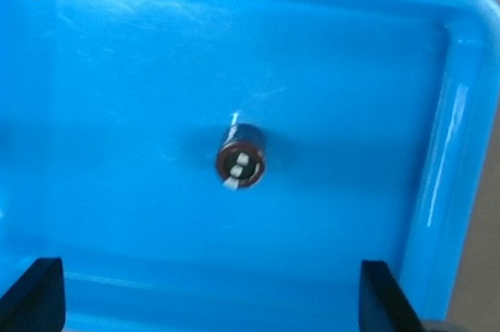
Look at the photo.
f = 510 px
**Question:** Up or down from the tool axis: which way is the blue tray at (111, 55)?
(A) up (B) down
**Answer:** A

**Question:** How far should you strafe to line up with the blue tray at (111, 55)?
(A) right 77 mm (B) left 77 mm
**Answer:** B

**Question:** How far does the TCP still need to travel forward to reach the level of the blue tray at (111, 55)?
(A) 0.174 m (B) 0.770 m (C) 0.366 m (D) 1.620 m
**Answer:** A

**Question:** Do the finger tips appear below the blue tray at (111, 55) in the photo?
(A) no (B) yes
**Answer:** B

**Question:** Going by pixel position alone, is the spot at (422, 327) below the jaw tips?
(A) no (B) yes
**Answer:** B

